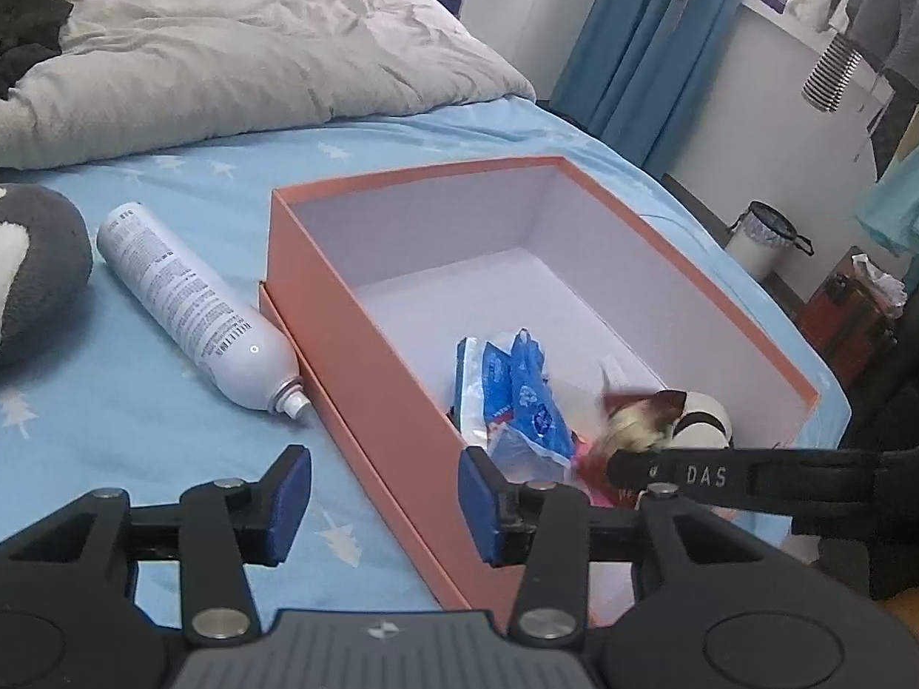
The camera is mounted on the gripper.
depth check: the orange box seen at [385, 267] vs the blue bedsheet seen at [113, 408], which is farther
orange box
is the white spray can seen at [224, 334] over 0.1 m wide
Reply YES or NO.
NO.
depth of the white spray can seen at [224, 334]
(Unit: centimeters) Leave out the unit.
36.5
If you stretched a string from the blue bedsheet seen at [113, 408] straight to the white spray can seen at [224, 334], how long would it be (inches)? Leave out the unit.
3.9
